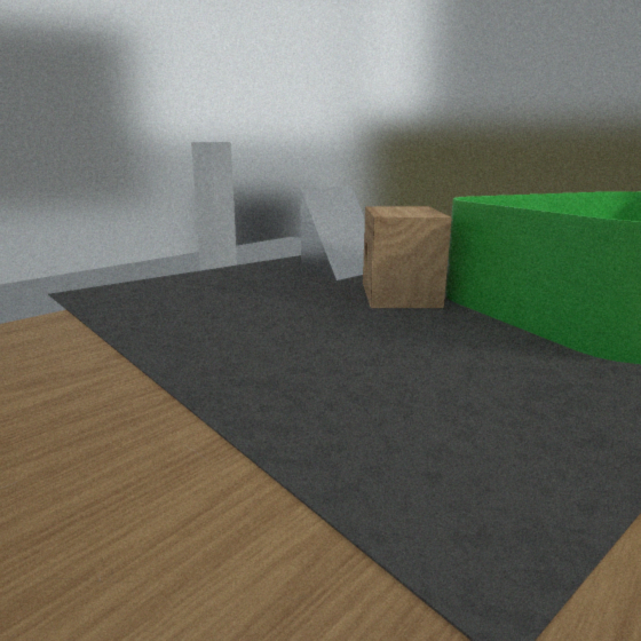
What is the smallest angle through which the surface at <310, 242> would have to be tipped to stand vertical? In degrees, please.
0
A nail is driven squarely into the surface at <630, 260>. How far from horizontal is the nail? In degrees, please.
0
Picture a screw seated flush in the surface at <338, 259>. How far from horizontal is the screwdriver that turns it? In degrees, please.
32
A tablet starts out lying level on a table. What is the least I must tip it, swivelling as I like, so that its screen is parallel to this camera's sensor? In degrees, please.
72
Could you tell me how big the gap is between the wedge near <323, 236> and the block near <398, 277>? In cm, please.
2.3
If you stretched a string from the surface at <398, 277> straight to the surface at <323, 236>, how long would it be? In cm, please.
12.1
